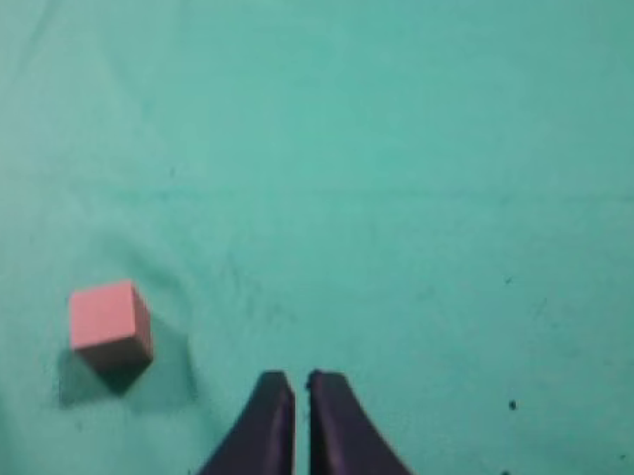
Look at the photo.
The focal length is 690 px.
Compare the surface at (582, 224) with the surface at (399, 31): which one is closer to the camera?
the surface at (582, 224)
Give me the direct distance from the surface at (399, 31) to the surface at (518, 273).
approximately 18.4 cm
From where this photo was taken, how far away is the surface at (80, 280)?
approximately 35.9 cm
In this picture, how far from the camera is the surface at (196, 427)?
approximately 31.8 cm
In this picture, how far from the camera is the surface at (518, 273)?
approximately 35.0 cm
